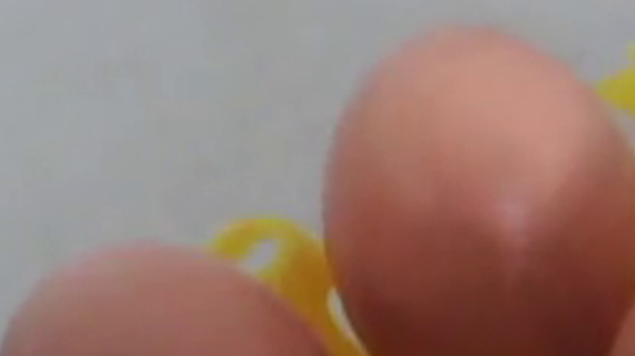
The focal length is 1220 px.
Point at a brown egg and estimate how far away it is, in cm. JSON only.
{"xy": [486, 217], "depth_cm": 13.7}
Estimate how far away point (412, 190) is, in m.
0.141
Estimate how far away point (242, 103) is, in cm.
28.5
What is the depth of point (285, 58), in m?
0.293
